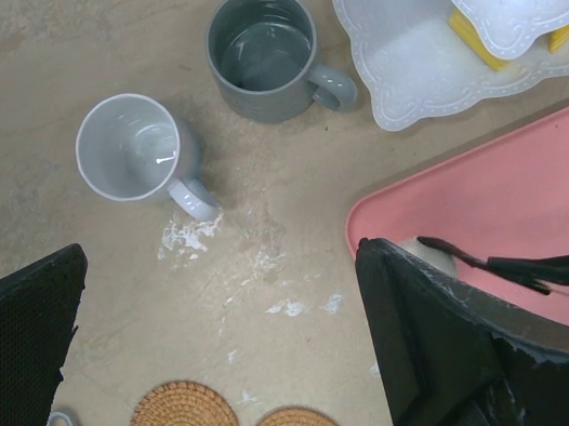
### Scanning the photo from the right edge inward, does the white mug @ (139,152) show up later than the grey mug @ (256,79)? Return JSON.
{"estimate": "yes"}

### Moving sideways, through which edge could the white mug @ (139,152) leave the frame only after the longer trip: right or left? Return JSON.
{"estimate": "right"}

